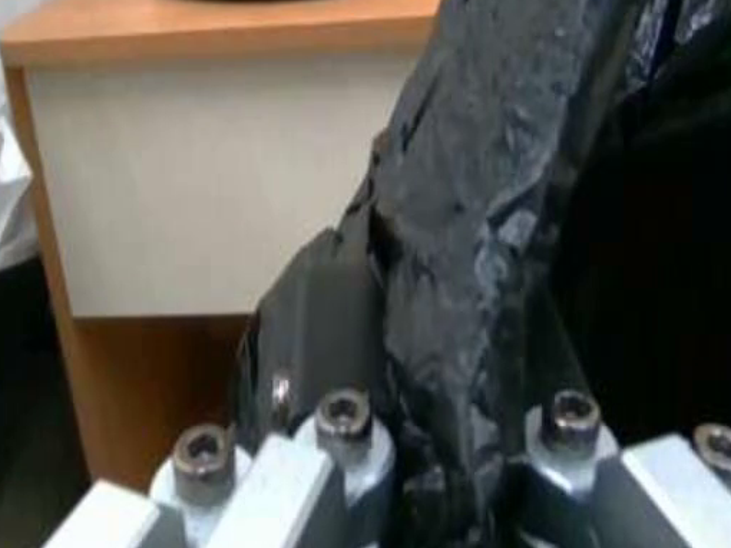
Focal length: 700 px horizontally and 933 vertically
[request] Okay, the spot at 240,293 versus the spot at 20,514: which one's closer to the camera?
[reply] the spot at 240,293
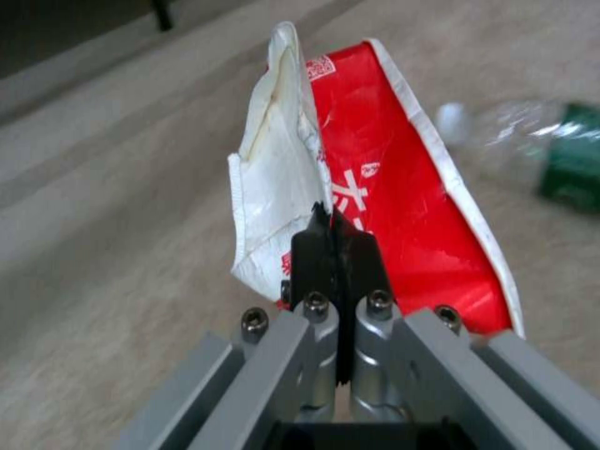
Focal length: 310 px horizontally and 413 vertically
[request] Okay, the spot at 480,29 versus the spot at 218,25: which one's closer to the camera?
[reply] the spot at 480,29
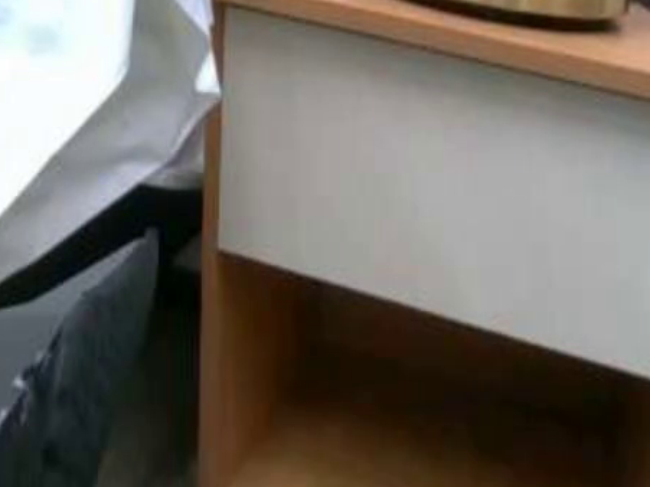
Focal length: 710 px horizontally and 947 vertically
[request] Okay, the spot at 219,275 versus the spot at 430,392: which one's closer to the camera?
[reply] the spot at 219,275
